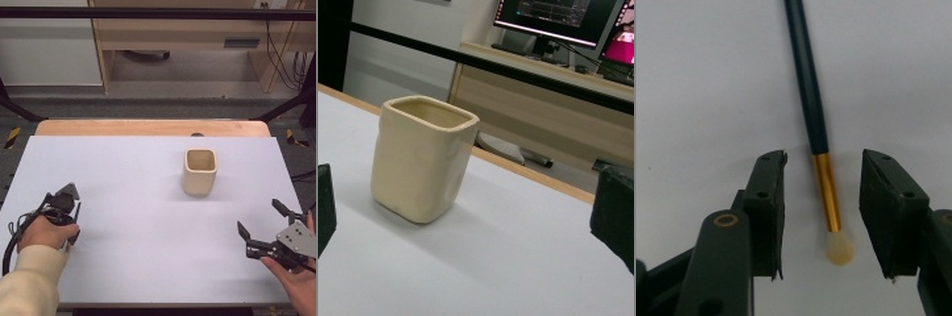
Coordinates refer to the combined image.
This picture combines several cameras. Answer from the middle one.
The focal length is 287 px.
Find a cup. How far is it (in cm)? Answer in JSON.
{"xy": [423, 163], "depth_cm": 25.2}
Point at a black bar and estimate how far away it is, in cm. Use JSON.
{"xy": [551, 86], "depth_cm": 104.0}
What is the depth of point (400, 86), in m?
1.662
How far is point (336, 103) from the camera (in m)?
0.561
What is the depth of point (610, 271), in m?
0.287
